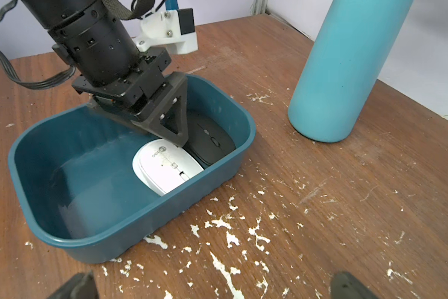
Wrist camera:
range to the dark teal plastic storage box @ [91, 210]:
0.28 m
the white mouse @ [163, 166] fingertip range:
0.20 m
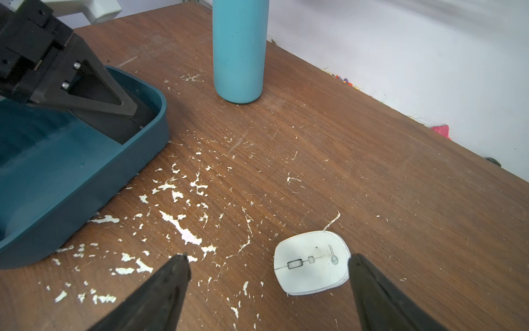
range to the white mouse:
0.22 m
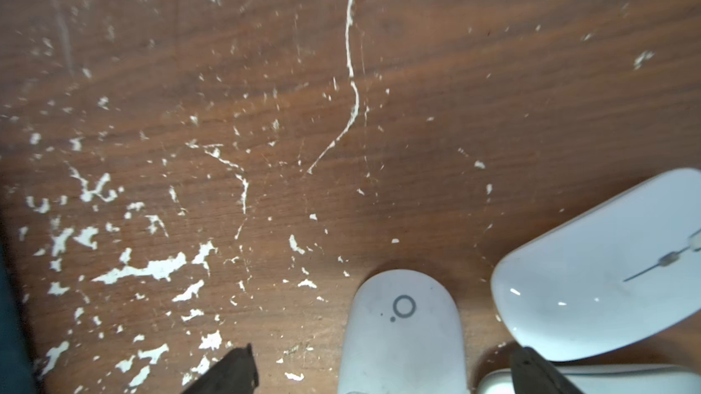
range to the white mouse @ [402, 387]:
0.12 m
